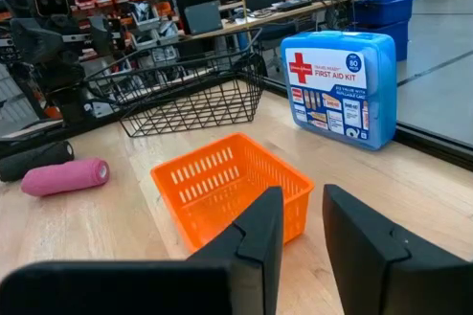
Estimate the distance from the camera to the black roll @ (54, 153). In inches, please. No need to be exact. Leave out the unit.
20

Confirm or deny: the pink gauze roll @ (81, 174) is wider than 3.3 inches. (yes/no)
No.

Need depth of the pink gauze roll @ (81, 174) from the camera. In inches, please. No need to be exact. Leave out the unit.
17

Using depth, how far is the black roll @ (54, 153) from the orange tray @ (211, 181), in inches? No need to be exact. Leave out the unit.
12

